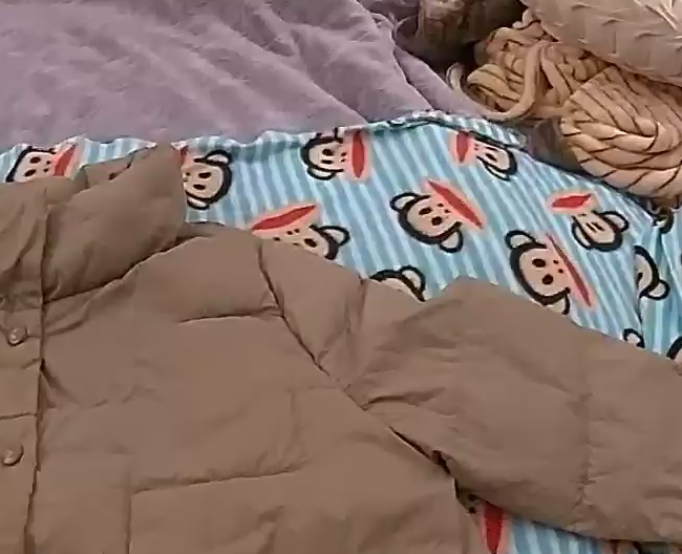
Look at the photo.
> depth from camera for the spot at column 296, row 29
It's about 764 millimeters away.
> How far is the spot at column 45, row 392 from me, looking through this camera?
373 millimeters.
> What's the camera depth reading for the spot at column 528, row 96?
Roughly 682 millimeters.
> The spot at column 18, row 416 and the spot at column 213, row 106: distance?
I'd say 412 millimeters.
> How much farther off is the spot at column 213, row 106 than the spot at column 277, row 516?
By about 341 millimeters.
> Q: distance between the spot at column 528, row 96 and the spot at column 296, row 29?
Just about 285 millimeters.
